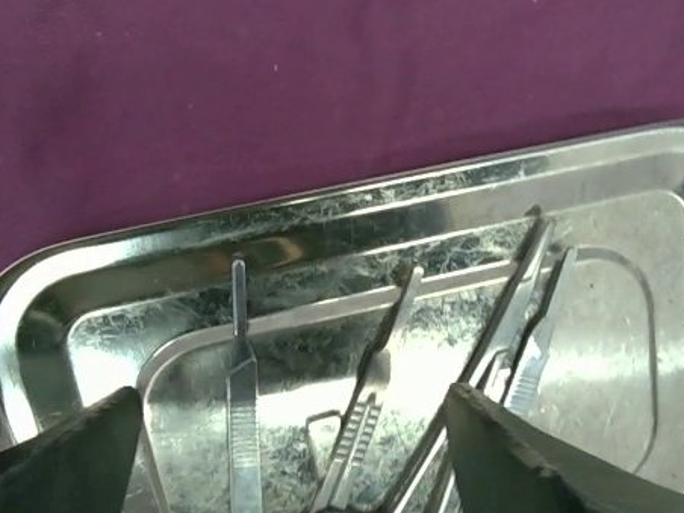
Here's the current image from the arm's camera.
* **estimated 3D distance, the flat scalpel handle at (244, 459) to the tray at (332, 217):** 81 mm.
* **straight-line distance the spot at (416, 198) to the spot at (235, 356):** 72 mm.
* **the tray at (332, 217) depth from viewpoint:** 175 mm.
